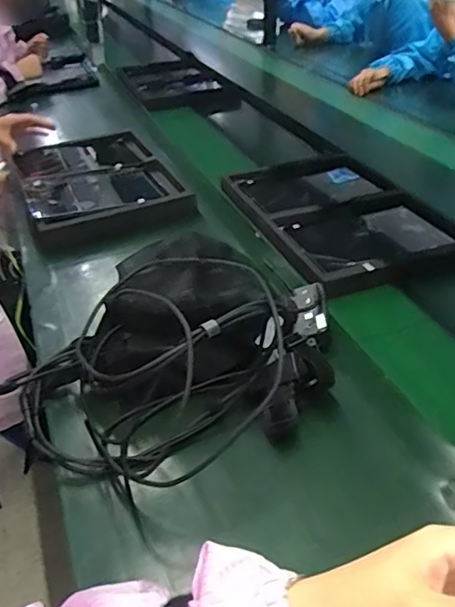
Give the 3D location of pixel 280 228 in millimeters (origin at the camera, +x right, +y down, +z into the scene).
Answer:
(90, -127, 936)

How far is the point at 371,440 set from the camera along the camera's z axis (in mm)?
583

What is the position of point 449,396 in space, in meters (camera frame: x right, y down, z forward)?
(0.280, 0.117, 0.691)

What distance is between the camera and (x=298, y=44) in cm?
220.8

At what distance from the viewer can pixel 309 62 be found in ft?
7.291

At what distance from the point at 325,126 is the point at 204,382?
133.6cm

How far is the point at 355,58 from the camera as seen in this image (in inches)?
83.47

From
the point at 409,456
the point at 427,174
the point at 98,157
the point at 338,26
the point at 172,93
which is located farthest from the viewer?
the point at 338,26

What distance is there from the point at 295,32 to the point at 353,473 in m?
2.052

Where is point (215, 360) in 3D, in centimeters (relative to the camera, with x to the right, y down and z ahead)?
(-1.4, 7.0, 66.9)

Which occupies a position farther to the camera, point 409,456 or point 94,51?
point 94,51

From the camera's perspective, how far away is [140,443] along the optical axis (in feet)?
2.019

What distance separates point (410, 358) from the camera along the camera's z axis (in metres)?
0.726

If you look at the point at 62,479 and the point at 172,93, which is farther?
the point at 172,93

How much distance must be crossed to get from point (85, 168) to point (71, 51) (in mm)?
1215

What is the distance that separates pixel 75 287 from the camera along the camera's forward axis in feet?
2.878

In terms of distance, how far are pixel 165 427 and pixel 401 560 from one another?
0.382 metres

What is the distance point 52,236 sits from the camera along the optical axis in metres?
0.966

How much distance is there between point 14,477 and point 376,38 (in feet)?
6.299

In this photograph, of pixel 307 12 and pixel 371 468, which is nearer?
pixel 371 468

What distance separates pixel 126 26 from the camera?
262.8cm

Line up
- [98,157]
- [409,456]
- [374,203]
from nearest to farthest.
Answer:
[409,456], [374,203], [98,157]

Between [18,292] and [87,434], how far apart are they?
586 millimetres
